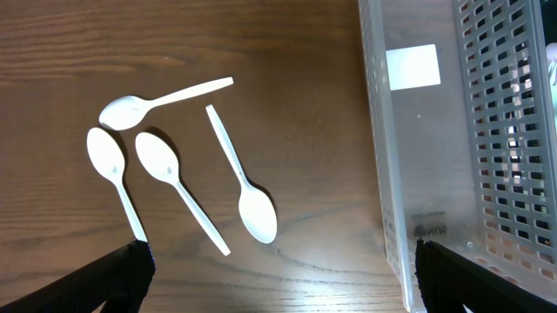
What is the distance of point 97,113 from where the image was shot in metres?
0.336

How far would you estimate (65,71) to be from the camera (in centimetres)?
34.0

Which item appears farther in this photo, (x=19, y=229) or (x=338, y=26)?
(x=19, y=229)

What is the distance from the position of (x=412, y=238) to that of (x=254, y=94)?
0.239 m

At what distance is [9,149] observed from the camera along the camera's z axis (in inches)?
13.50

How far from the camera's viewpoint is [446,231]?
1.010 ft

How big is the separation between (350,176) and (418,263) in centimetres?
22.5

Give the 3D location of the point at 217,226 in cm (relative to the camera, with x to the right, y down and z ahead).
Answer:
(-7.3, 8.0, 32.5)

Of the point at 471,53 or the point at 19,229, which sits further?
the point at 19,229

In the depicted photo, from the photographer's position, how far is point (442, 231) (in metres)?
0.308

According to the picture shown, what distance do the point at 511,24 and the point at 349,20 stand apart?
0.149 metres

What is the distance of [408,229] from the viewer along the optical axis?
311 mm

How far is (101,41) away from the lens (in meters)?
0.337

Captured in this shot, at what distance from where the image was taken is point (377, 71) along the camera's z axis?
0.236m

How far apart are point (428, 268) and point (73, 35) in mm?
431

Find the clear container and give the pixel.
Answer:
(409, 156)

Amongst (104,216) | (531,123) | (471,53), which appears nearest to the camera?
(531,123)

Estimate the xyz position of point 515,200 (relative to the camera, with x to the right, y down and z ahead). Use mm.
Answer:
(213, 39, 254)
